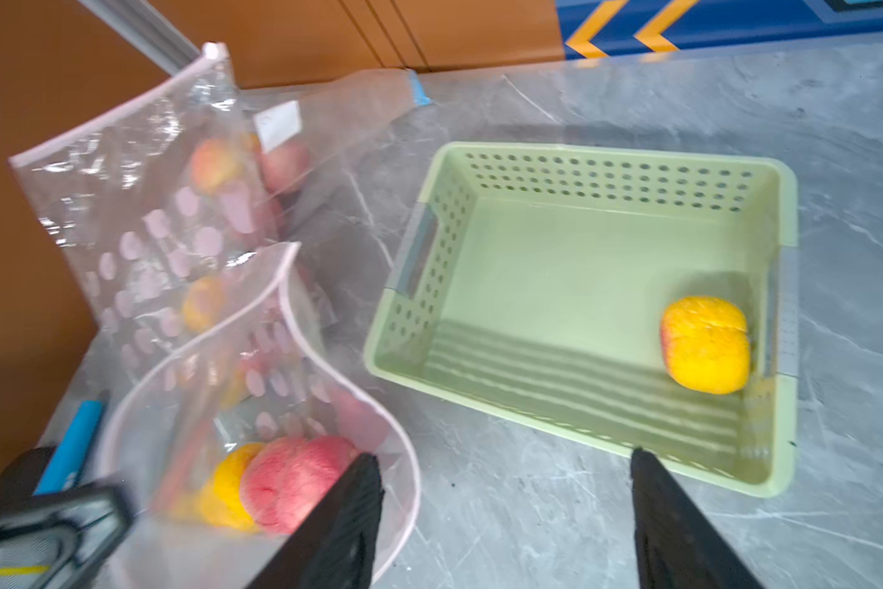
Looking at the gripper, you'd find the peach off to the right in this shot.
The green perforated basket @ column 782, row 211 is the target; the vertical direction the peach needs to travel in the image is up.
Compared with the jaws, the green perforated basket @ column 782, row 211 is further to the right in the image.
